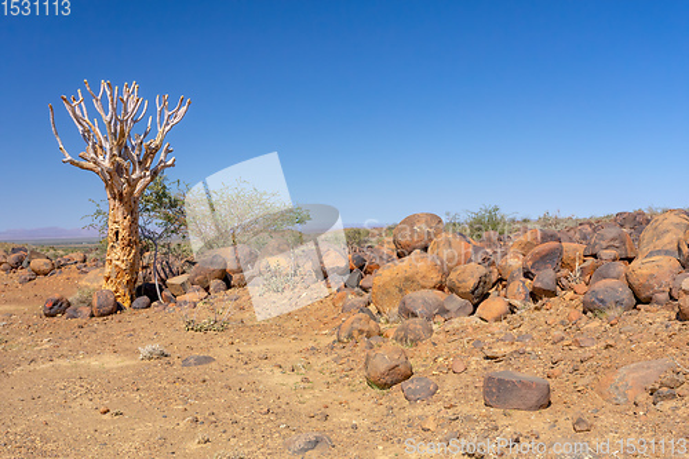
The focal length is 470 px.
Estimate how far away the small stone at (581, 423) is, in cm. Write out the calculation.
Endpoints: (572, 423), (591, 423)
Real size: about 17.3 cm
Apparent size = 591 - 572 = 19 px
Depth = focal length * real size / apparent size = 470 * 17.3 / 19 = 427.9 cm
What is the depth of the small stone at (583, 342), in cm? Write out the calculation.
Endpoints: (572, 342), (595, 342)
Real size: about 28.6 cm
Apparent size = 595 - 572 = 23 px
Depth = focal length * real size / apparent size = 470 * 28.6 / 23 = 584.4 cm
